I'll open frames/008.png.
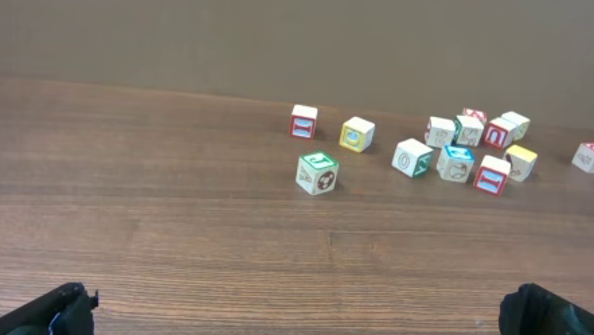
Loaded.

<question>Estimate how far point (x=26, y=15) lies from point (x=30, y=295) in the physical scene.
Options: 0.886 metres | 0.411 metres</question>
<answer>0.411 metres</answer>
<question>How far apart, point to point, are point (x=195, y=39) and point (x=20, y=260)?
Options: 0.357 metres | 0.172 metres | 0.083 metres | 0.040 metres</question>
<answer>0.357 metres</answer>
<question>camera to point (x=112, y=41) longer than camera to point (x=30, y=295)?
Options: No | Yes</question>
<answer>Yes</answer>
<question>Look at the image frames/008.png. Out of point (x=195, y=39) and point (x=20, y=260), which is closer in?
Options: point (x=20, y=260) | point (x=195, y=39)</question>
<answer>point (x=20, y=260)</answer>
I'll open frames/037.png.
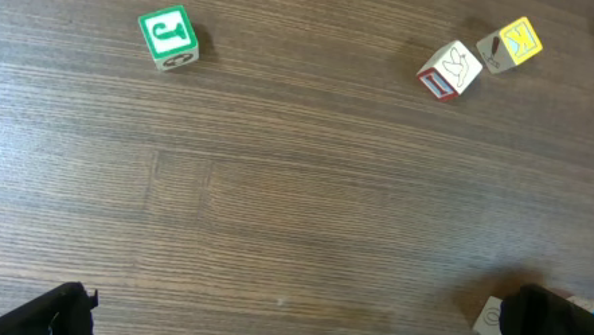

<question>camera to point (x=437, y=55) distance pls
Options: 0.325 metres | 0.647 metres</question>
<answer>0.325 metres</answer>
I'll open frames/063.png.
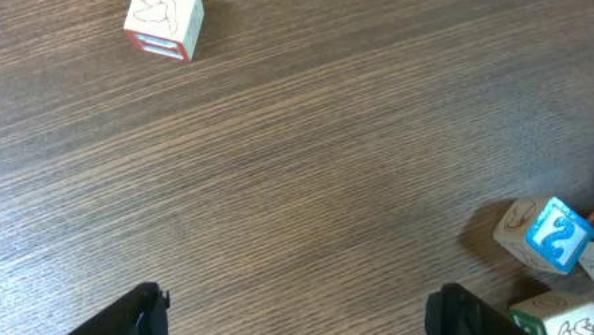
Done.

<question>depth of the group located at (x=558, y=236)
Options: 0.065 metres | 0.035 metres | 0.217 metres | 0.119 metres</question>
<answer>0.217 metres</answer>
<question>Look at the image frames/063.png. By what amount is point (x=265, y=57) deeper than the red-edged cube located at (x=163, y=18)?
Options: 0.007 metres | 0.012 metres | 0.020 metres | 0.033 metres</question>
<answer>0.033 metres</answer>
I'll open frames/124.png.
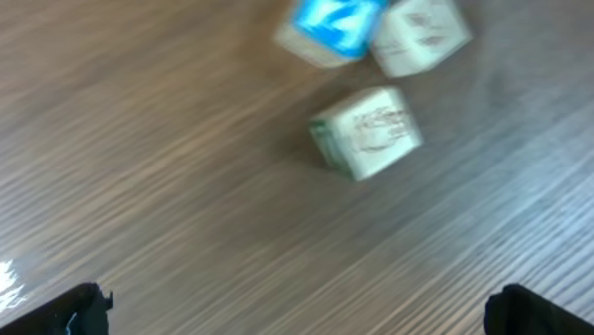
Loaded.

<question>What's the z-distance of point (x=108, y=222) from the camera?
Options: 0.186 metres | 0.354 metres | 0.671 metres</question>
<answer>0.186 metres</answer>
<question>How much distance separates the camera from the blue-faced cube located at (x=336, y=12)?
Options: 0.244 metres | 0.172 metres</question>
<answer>0.172 metres</answer>
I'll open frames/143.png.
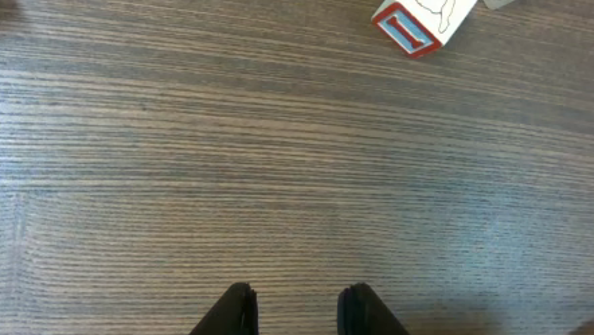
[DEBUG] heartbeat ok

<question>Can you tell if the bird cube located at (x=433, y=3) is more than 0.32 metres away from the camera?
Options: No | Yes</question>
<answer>No</answer>
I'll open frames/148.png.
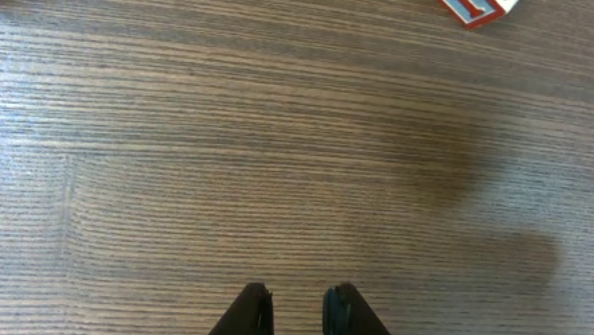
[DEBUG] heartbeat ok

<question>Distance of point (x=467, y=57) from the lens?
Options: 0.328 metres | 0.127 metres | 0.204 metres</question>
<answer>0.204 metres</answer>
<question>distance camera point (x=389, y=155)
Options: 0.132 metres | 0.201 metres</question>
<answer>0.201 metres</answer>
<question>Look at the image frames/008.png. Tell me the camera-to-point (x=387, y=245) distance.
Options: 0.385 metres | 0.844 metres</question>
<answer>0.385 metres</answer>
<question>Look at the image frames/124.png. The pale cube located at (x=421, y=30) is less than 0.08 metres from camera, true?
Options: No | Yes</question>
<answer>No</answer>
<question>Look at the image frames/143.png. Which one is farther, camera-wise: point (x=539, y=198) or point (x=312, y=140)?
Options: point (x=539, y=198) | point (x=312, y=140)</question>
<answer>point (x=539, y=198)</answer>
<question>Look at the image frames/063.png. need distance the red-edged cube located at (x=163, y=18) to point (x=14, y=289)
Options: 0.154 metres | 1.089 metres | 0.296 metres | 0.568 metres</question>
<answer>0.154 metres</answer>
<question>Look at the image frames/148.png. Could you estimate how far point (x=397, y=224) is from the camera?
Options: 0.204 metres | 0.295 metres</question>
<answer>0.204 metres</answer>
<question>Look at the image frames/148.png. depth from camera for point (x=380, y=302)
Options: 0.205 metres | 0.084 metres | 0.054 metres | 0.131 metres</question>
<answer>0.205 metres</answer>
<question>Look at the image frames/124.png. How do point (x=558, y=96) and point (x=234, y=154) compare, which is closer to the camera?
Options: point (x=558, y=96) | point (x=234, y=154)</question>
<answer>point (x=234, y=154)</answer>
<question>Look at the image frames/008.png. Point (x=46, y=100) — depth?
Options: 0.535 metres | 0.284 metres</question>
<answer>0.535 metres</answer>
